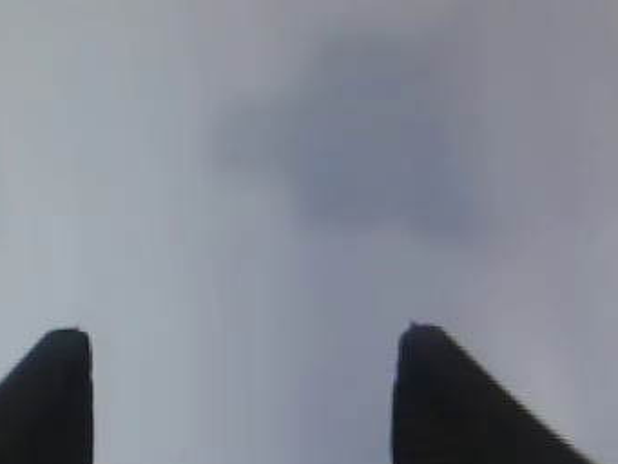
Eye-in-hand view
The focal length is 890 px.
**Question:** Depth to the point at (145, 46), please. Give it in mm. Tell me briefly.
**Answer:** 284 mm, roughly.

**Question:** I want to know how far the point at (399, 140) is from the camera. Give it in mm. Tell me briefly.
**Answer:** Depth: 297 mm.

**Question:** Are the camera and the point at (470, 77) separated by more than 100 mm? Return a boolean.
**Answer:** true

